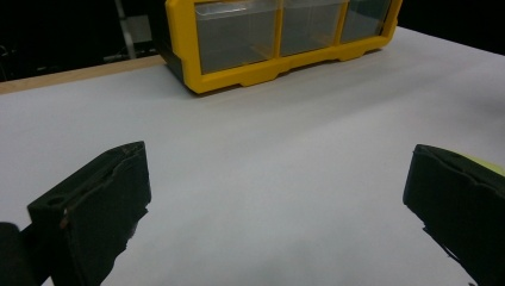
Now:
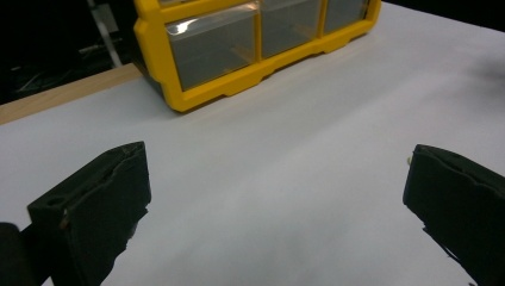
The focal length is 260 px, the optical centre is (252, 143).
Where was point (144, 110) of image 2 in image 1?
[162, 91]
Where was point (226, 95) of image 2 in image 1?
[242, 85]
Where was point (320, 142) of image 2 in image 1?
[331, 132]
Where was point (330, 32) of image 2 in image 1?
[346, 43]
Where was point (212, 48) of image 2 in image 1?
[234, 36]
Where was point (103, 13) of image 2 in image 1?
[130, 25]
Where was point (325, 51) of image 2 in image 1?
[340, 59]
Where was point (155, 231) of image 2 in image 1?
[159, 191]
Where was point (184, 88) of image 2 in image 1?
[203, 71]
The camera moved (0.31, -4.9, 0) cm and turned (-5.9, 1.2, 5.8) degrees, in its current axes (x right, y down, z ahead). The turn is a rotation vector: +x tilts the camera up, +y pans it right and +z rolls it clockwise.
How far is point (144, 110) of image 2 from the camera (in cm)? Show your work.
Same point in image 1: (162, 91)
Lens distortion: small
With the camera's turn undone = (162, 91) rotated by (5.9, -1.2, -5.8) degrees = (147, 72)
Parallax in y = 72 - 110 = -38 px
Pixels from centre = 72 - 143 = -71 px
Depth = (focal length · move down - pixels from centre · move ahead) / parallax = (260 · (-4.9) - (-71) · 0) / (-38) = (-1274 - 0) / (-38) = -1274 / (-38) = 33.5 cm
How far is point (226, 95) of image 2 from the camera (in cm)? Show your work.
Same point in image 1: (242, 85)
Lens distortion: small
With the camera's turn undone = (242, 85) rotated by (5.9, -1.2, -5.8) degrees = (229, 58)
Parallax in y = 58 - 95 = -37 px
Pixels from centre = 58 - 143 = -85 px
Depth = (focal length · move down - pixels from centre · move ahead) / parallax = (260 · (-4.9) - (-85) · 0) / (-37) = (-1274 - 0) / (-37) = -1274 / (-37) = 34.4 cm
